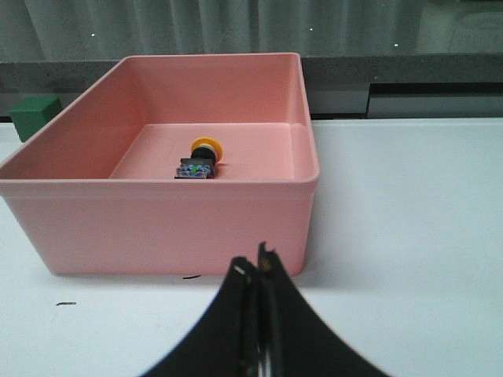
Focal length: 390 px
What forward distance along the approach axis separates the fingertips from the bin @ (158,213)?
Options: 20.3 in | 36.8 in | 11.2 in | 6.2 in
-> 6.2 in
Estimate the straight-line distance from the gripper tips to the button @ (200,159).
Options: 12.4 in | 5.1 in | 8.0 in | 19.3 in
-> 12.4 in
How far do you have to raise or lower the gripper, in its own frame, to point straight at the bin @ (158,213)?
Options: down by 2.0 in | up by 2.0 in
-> down by 2.0 in
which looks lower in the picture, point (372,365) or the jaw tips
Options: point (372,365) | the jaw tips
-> point (372,365)
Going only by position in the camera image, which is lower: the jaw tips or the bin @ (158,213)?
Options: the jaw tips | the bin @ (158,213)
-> the jaw tips
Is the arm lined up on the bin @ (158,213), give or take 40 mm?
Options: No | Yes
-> No
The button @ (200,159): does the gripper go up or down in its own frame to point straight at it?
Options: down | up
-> down
